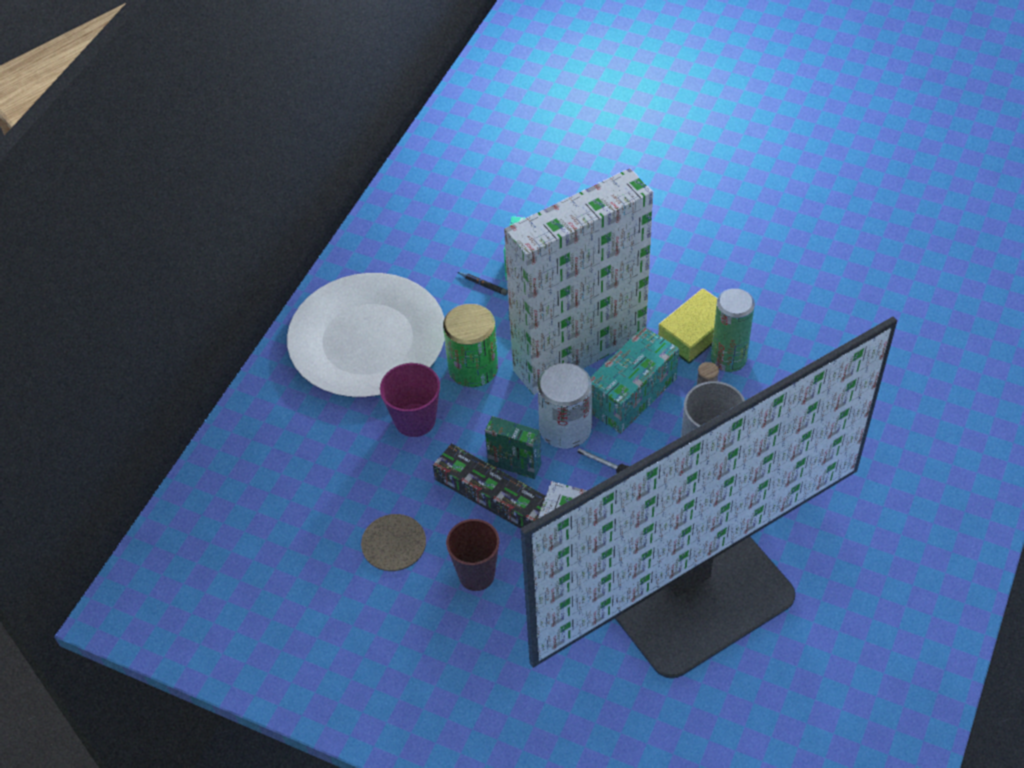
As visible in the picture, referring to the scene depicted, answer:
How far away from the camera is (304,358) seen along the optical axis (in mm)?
2180

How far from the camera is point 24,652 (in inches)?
79.41

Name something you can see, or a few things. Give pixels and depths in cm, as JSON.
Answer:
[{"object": "box", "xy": [488, 486], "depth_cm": 200.2}, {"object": "can", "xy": [471, 345], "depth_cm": 206.9}]

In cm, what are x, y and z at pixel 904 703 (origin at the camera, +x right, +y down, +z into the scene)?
(48.9, 39.8, 183.1)

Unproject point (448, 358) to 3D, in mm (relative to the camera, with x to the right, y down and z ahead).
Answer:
(-92, -37, 2125)

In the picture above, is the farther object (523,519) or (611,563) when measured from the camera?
(523,519)

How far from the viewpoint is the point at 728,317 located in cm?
205.0

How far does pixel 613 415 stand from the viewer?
2.07 meters

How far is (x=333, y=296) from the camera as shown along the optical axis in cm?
225.2

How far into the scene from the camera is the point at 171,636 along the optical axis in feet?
6.32

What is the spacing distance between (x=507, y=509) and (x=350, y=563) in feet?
0.73

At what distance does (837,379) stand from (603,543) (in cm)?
33.5

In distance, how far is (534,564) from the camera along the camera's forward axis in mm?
1601

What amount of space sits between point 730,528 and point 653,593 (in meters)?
0.13

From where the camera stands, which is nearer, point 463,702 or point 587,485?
point 463,702

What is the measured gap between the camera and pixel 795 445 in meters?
1.77

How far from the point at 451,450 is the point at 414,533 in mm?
127

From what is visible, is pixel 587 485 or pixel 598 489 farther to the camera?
pixel 587 485
